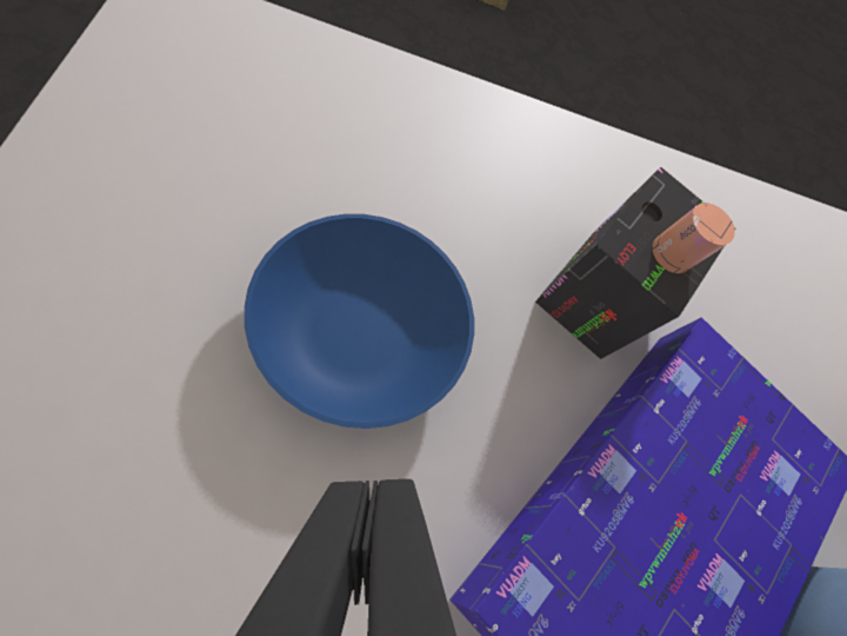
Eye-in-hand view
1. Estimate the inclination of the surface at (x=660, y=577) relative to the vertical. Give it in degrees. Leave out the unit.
90
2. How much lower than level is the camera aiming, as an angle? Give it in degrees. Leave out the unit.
64
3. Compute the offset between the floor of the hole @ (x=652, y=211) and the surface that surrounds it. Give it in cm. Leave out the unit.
0.4
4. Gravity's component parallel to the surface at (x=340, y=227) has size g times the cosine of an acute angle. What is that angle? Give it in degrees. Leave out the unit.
30
